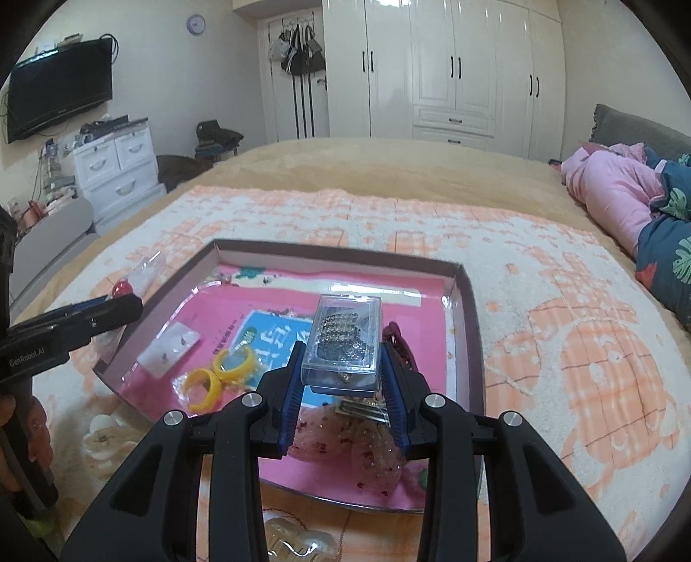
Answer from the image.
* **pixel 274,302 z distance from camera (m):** 0.269
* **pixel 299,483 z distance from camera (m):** 0.130
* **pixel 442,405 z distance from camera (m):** 0.070
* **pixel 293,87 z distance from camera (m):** 2.455
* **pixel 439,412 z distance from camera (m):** 0.068
